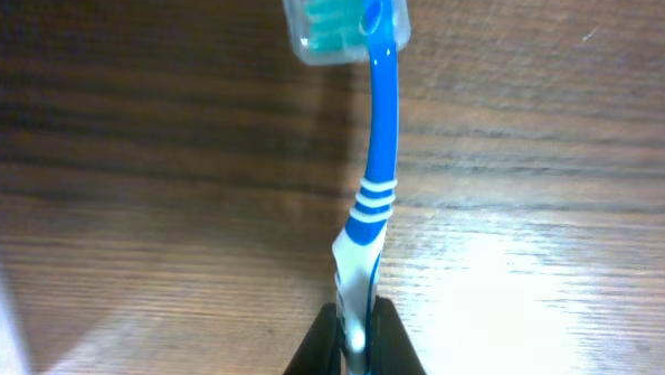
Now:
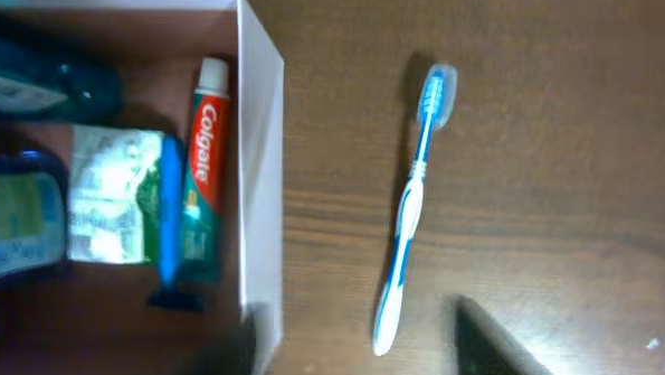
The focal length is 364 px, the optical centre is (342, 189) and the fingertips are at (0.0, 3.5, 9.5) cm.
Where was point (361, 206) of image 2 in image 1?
[165, 99]
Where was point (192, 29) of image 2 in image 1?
out of view
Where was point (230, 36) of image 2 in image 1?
out of view
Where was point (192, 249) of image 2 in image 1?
out of view
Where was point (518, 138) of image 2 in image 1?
out of view
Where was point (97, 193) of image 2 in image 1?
out of view
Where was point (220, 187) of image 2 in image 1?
out of view
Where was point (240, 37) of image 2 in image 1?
out of view
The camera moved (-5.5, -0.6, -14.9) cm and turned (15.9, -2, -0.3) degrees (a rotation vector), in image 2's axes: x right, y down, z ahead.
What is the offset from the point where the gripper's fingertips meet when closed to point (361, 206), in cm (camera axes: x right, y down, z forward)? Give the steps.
Match in image 1: (165, 99)
Lens distortion: small
Without the rotation = (165, 99) rotated by (-15.9, 2, 0.3) degrees = (185, 202)
Parallax in x = 185 − 361 = -176 px
Pixels from centre = 185 − 342 = -157 px
Depth = (focal length × move right − pixels from centre × move ahead) ÷ parallax = (364 × (-5.5) − (-157) × (-14.9)) ÷ (-176) = (-2002 − 2339.3) ÷ (-176) = -4341.3 ÷ (-176) = 24.7 cm
Right of the camera = (x − centre x) × depth ÷ focal length = (361 − 342) × 24.7 ÷ 364 = 1.3 cm
Down from the camera = (y − centre y) × depth ÷ focal length = (206 − 189) × 24.7 ÷ 364 = 1.2 cm
Offset = (right, down, depth) − fingertips = (1.3, 1.2, 24.7) − (0.0, 3.5, 9.5) = (1.3, -2.3, 15.2) cm
Between the fingers? no
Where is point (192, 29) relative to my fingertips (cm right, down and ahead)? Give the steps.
Match in image 1: out of view, so can't triangulate
Depth by eye ≈ 18.8 cm
Right of the camera = (x − centre x) × depth ÷ focal length = (192 − 342) × 18.8 ÷ 364 = -7.7 cm
Down from the camera = (y − centre y) × depth ÷ focal length = (29 − 189) × 18.8 ÷ 364 = -8.3 cm
Offset = (right, down, depth) − fingertips = (-7.7, -8.3, 18.8) − (0.0, 3.5, 9.5) = (-7.7, -11.8, 9.3) cm
Between the fingers? no
